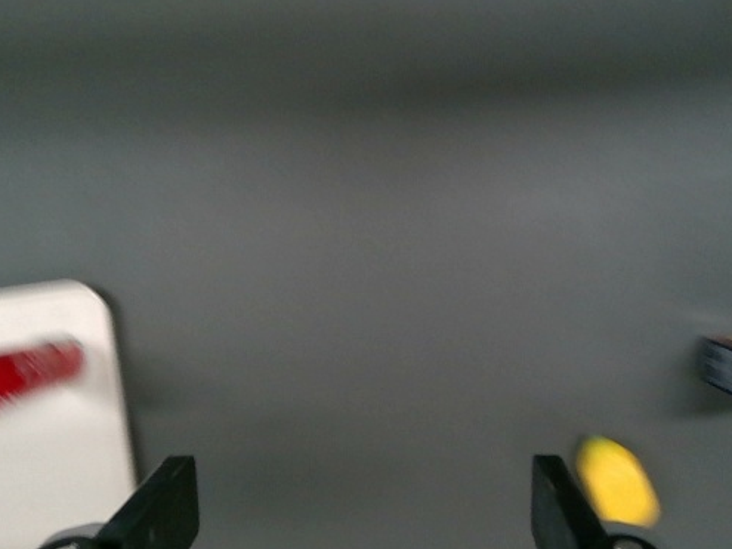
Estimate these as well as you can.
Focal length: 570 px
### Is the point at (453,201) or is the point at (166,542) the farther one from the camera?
point at (453,201)

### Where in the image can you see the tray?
(3,492)

